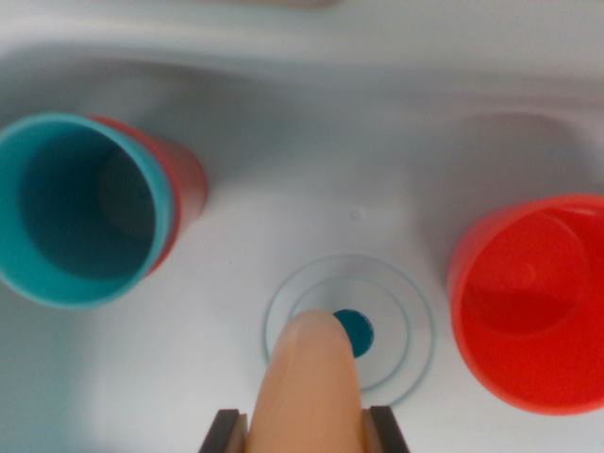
| farther one between the cup at column 80, row 209 and the drain at column 351, row 321 | the drain |
| distance between the sink at column 311, row 123 and the drain at column 351, row 321 | 69 mm |
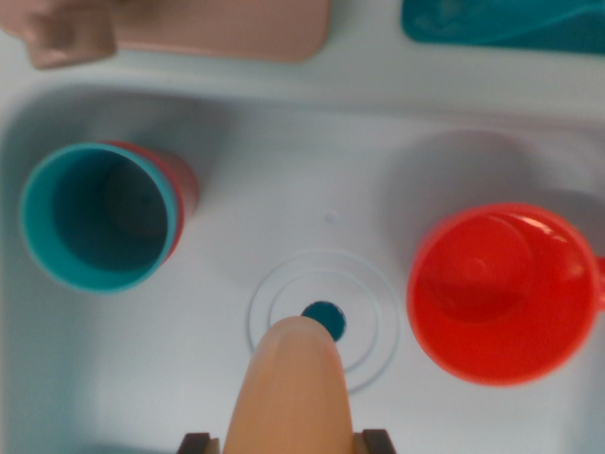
| distance between the sink at column 293, row 176 and the red mug at column 505, row 291 | 88 mm |
